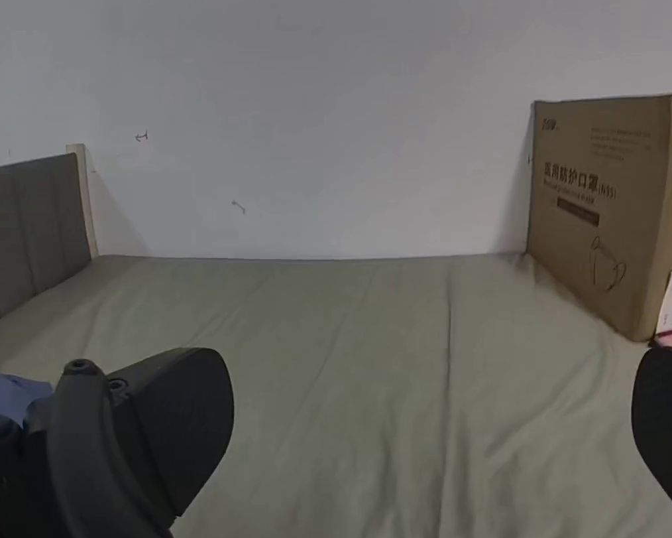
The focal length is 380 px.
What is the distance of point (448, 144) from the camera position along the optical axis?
3.385 ft

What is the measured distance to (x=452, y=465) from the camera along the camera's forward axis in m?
0.439

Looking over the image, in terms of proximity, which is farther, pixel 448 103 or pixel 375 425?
pixel 448 103

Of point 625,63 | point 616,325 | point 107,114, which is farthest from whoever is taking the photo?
point 107,114

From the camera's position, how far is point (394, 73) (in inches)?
37.93

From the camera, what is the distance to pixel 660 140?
1.505 feet

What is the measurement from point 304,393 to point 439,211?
731mm

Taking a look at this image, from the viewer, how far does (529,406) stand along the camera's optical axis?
0.509m

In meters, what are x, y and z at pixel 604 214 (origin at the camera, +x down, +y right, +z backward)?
(-0.096, 0.583, -0.675)

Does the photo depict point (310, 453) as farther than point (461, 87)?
No

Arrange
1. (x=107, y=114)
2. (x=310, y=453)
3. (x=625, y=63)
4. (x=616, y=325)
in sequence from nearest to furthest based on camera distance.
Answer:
(x=310, y=453)
(x=616, y=325)
(x=625, y=63)
(x=107, y=114)

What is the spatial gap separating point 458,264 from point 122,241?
1.125 metres

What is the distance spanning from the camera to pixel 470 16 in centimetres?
87.1

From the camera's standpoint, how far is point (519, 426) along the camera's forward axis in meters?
0.477

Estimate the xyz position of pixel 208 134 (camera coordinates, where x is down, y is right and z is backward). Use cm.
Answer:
(-37.9, -40.2, -106.8)

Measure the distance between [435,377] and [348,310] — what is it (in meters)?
0.295

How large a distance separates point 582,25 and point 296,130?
3.181 ft

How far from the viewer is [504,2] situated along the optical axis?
2.746 ft

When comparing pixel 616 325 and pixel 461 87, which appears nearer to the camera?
pixel 616 325

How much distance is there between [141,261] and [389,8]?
43.21 inches

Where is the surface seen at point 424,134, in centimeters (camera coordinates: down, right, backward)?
(-38.9, 25.3, -102.6)

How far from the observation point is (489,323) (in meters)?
0.748

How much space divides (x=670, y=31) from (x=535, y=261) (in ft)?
3.281
